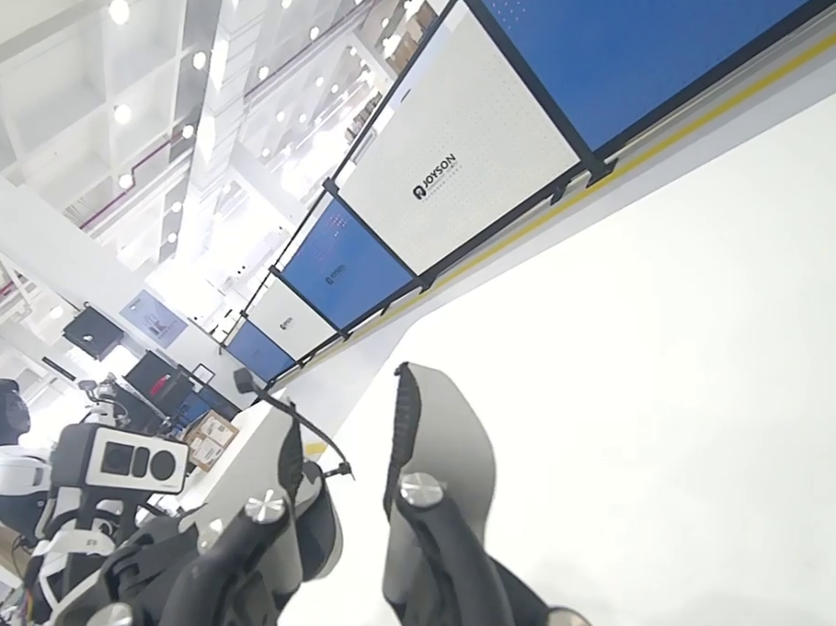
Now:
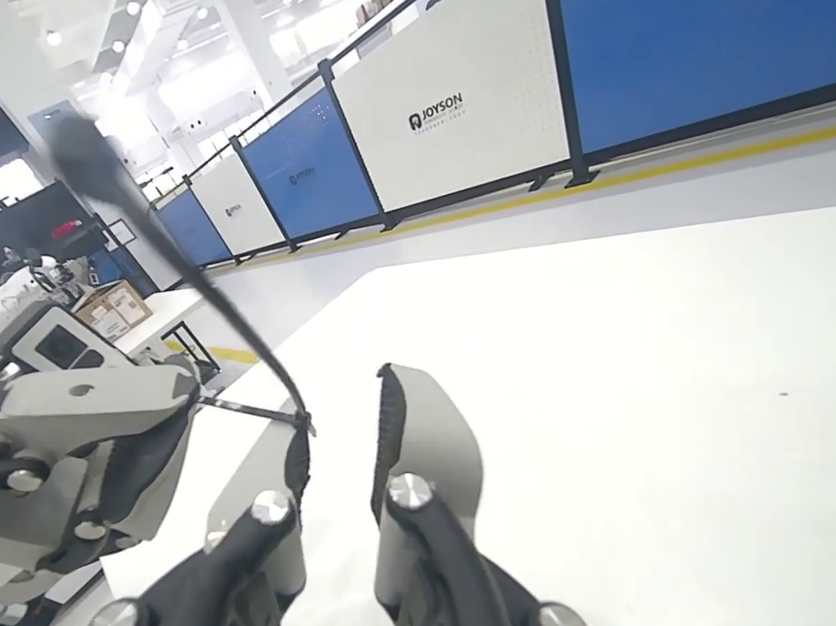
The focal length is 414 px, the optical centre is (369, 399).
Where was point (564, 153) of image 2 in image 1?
[572, 159]
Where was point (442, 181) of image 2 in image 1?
[461, 230]
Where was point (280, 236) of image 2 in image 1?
[332, 330]
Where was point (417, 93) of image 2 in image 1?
[413, 170]
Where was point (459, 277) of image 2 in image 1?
[500, 295]
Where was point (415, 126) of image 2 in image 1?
[420, 195]
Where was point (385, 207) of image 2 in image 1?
[417, 271]
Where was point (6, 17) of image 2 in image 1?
[93, 247]
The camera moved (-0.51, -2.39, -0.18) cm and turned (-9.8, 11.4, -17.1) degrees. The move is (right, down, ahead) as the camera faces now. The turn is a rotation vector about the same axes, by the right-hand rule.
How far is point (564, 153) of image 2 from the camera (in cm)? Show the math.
Match in image 1: (572, 159)
Lens distortion: small
Corrected for the turn = (572, 159) rotated by (9.8, -11.4, 17.1) degrees = (564, 146)
Shift in y = 146 - 153 = -7 px, too small to triangulate
Depth ≈ 184.5 cm
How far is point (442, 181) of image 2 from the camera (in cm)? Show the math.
Match in image 1: (461, 230)
Lens distortion: small
Corrected for the turn = (461, 230) rotated by (9.8, -11.4, 17.1) degrees = (440, 175)
Shift in y = 175 - 181 = -6 px, too small to triangulate
Depth ≈ 224.6 cm
